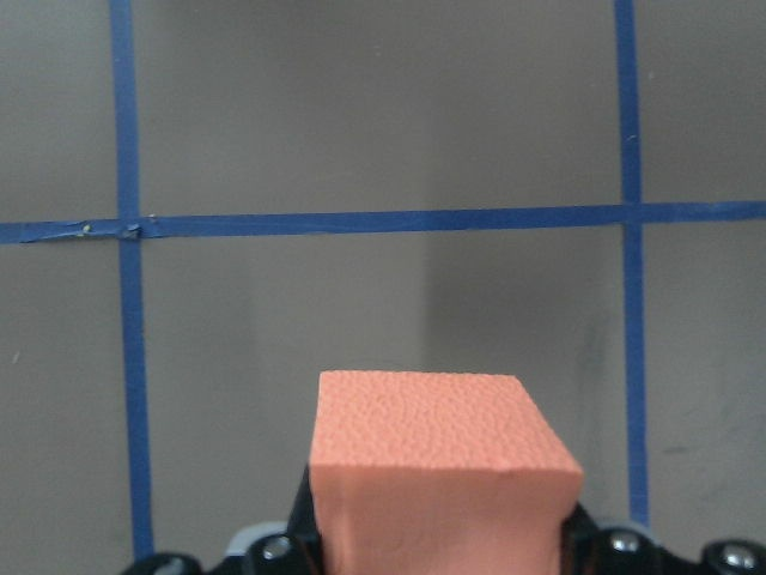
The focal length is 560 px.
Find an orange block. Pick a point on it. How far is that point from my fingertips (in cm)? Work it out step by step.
Where the fingertips would meet: pixel (426, 488), depth ≈ 16.0 cm
Orange block: pixel (443, 476), depth ≈ 11.5 cm
Forward = object depth − fingertip depth = 11.5 − 16.0 = -4.5 cm
Right of the fingertips ≈ 0.0 cm
Down from the fingertips ≈ -1.9 cm
Straight-line distance = √(forward² + right² + down²) = √((-4.5)² + 0.0² + (-1.9)²) = 4.9 cm
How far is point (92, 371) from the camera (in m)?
0.264
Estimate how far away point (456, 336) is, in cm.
27.3
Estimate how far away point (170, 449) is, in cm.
26.7
